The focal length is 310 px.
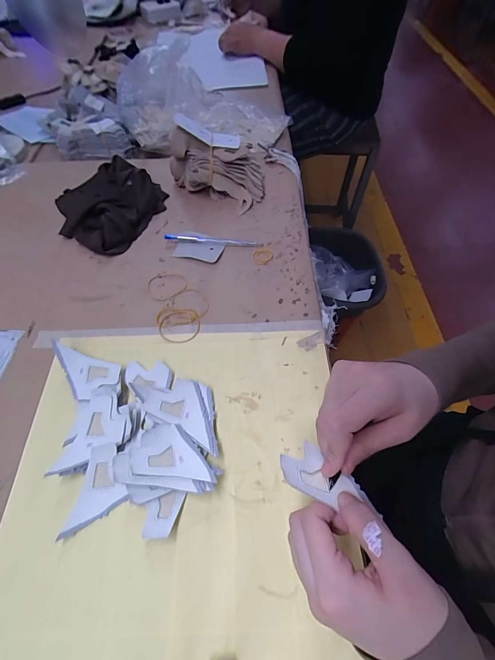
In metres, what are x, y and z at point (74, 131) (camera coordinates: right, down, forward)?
(-0.310, -0.355, 0.561)

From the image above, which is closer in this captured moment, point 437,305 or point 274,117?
point 274,117

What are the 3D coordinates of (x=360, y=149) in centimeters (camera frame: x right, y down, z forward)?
(39.0, -62.7, 108.6)

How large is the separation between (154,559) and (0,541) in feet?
0.441

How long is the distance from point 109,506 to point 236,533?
0.118 metres

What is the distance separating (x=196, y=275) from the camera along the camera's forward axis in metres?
0.420

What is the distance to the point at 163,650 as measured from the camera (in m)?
0.239

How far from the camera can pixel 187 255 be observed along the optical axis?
1.440 feet

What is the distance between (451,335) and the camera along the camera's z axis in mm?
1296

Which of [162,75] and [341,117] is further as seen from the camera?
[341,117]

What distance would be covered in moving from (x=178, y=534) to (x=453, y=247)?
1.816m

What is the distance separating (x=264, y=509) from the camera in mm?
285

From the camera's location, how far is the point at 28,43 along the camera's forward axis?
2.795 feet

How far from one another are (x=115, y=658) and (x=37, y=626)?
6.5cm

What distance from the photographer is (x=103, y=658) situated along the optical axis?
236mm

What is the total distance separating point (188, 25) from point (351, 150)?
71.6cm

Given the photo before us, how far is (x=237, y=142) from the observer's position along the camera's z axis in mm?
484

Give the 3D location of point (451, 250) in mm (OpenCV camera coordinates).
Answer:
(1020, -396, 1567)

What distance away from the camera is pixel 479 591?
0.967 ft

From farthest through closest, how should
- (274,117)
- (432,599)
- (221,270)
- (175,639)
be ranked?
(274,117), (221,270), (175,639), (432,599)

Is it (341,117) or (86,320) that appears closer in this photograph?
(86,320)

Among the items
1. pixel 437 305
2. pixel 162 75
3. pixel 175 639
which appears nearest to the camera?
pixel 175 639

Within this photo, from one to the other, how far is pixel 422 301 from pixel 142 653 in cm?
144.6
